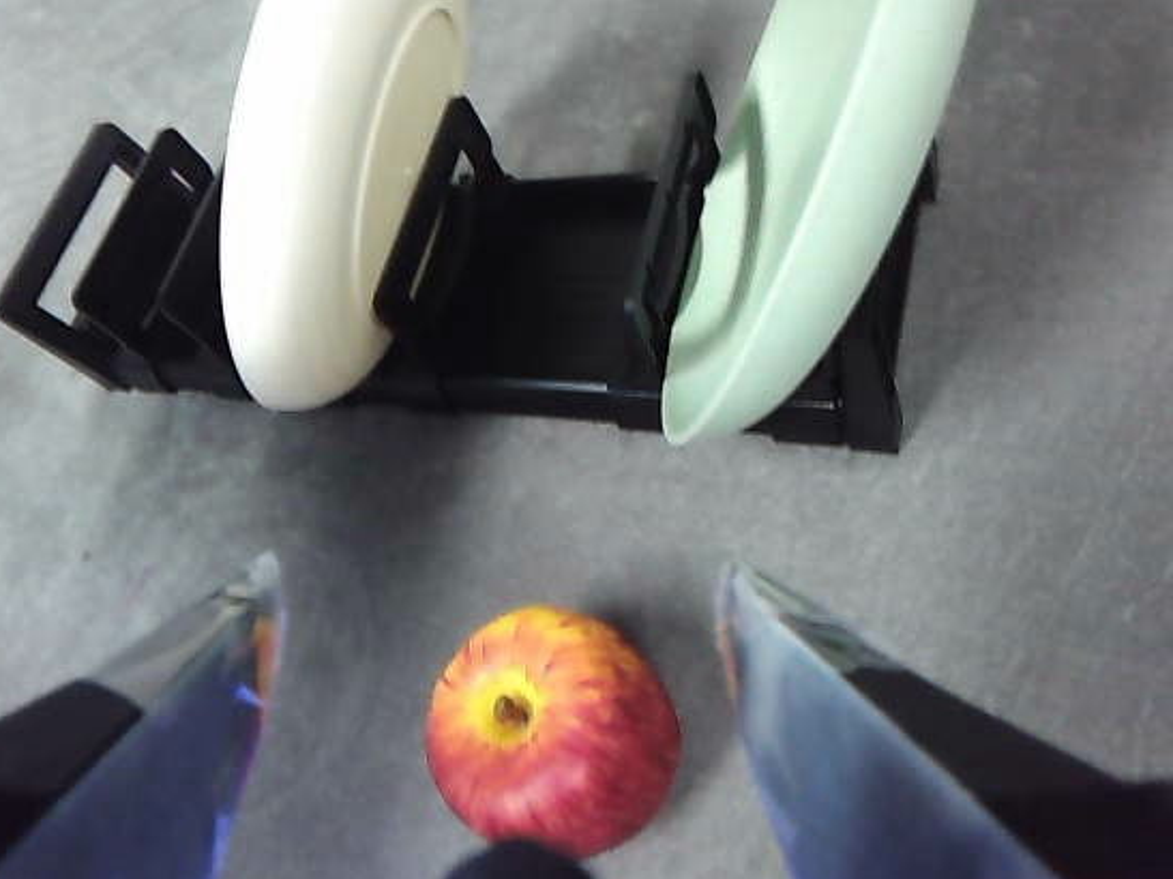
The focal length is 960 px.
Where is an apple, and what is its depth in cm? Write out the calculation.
Pixel: (552, 725)
Edge pixels: (429, 704), (679, 753)
Span in the image = √((679 − 429)² + (753 − 704)²) = 255 px
Real span ≈ 7.6 cm
Distance from the camera = focal length × real span ÷ span in the image = 960 × 7.6 ÷ 255 = 28.6 cm
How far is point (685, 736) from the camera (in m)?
0.317
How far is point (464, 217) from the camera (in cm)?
43.7
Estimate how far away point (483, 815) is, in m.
0.275
